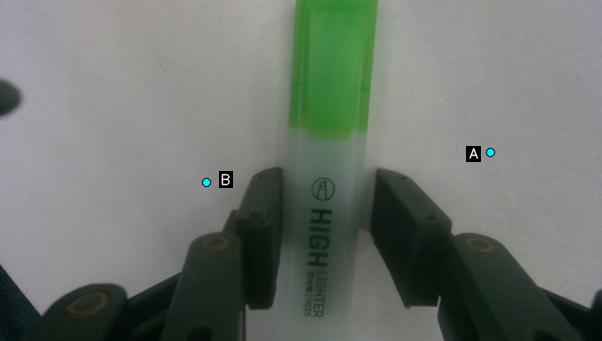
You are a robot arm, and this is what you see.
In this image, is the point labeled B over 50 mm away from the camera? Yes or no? Yes
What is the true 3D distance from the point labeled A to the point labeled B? About 99 mm apart.
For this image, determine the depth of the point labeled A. That's 105 mm.
